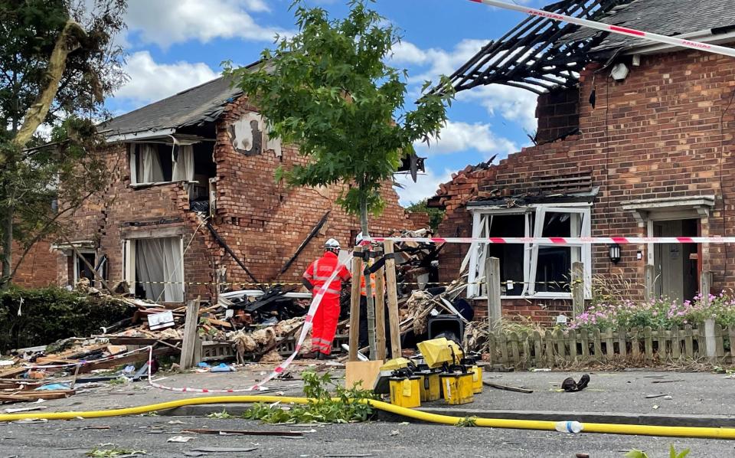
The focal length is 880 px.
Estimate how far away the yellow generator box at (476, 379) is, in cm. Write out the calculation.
Edges: (475, 364), (478, 393)
Actual span ≈ 30.1 cm
Span in pixels = √((478 - 475)² + (393 - 364)²) = 29 px
Distance from the camera = focal length · actual span / span in pixels = 880 · 30.1 / 29 = 913.4 cm
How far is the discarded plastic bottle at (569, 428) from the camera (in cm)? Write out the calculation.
Edges: (554, 427), (583, 427)
Actual span ≈ 22.7 cm
Span in pixels = 583 - 554 = 29 px
Distance from the camera = focal length · actual span / span in pixels = 880 · 22.7 / 29 = 688.8 cm
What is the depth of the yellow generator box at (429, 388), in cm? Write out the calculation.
Edges: (427, 370), (427, 402)
Actual span ≈ 31.0 cm
Span in pixels = 402 - 370 = 32 px
Distance from the camera = focal length · actual span / span in pixels = 880 · 31.0 / 32 = 852.5 cm
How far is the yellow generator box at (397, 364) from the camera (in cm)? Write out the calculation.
Edges: (380, 368), (410, 360)
Actual span ≈ 30.8 cm
Span in pixels = √((410 - 380)² + (368 - 360)²) = 31 px
Distance from the camera = focal length · actual span / span in pixels = 880 · 30.8 / 31 = 874.3 cm
